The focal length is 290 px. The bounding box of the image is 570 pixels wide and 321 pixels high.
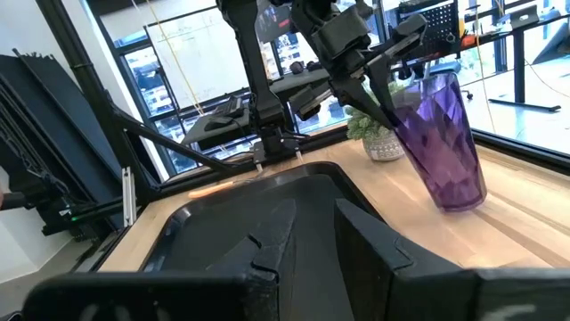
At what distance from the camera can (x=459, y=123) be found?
0.31 metres

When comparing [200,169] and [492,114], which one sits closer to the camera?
[200,169]

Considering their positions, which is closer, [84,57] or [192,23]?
[84,57]

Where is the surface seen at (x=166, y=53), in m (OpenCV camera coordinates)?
(-1.410, -1.211, 3.250)

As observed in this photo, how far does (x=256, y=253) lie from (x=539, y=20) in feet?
11.41

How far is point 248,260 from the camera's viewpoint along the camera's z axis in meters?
0.06

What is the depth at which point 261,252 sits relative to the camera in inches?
2.54

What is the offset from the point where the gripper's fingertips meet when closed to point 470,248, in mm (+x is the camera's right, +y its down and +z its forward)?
(188, 78, 207)

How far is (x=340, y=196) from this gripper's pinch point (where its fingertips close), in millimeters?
401

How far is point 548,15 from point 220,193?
132.20 inches

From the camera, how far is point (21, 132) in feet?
7.41

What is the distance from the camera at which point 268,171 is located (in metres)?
0.72

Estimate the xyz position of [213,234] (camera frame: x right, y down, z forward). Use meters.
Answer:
(-0.136, 0.130, 0.508)

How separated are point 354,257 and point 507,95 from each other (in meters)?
4.03

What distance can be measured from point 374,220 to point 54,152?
120.96 inches

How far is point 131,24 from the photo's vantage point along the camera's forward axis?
3169 mm

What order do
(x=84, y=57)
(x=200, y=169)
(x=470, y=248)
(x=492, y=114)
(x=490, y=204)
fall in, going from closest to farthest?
(x=470, y=248), (x=490, y=204), (x=84, y=57), (x=200, y=169), (x=492, y=114)

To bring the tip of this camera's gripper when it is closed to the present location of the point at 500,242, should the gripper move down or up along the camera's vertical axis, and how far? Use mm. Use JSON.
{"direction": "down", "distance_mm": 70}

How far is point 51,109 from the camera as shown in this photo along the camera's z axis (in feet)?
8.09

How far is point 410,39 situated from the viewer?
0.34 metres

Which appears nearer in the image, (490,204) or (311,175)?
(490,204)

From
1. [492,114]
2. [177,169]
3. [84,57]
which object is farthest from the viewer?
[177,169]

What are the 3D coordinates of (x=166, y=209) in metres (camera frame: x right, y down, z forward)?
(-0.292, 0.115, 0.679)

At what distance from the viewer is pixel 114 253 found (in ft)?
1.81

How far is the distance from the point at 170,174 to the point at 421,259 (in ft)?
12.55

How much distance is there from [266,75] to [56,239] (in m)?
3.38

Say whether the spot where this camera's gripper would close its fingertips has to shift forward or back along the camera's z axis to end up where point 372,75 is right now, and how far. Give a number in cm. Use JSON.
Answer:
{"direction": "forward", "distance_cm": 22.7}
